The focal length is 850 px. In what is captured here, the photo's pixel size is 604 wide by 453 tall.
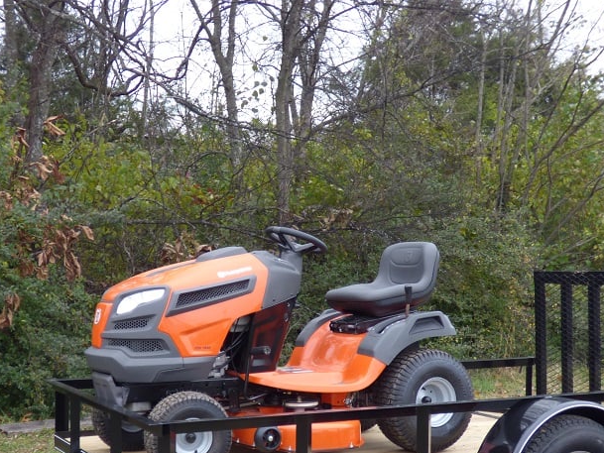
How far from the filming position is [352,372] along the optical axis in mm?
4321

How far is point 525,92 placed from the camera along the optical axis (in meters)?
13.7

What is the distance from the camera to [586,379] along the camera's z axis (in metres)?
5.04

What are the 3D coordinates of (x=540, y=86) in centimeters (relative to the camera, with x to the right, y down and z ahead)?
(356, -208, 1302)

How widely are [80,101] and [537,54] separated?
24.3 ft

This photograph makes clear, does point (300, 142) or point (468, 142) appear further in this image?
point (468, 142)

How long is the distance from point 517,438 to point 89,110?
8.56 m

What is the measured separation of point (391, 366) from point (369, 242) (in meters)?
5.29

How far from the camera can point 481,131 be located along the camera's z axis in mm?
13385

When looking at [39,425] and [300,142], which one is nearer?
[39,425]

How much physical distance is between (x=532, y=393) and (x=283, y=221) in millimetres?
4408

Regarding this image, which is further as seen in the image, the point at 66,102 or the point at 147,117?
the point at 66,102

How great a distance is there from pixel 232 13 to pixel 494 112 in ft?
17.1

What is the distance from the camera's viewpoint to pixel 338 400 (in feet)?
14.2

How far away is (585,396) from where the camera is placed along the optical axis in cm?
413

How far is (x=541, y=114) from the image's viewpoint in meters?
13.2

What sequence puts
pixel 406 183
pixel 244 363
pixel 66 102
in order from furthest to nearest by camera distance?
pixel 66 102 > pixel 406 183 > pixel 244 363

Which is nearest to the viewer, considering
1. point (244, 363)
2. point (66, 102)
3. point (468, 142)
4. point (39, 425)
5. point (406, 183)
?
point (244, 363)

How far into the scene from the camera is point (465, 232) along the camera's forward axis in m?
10.5

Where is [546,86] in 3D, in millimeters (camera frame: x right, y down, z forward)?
(3485, -1981, 12401)

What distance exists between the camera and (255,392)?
4285mm

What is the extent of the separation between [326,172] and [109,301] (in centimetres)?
603

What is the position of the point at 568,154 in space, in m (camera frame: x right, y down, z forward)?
(3.75, -1.01, 12.18)
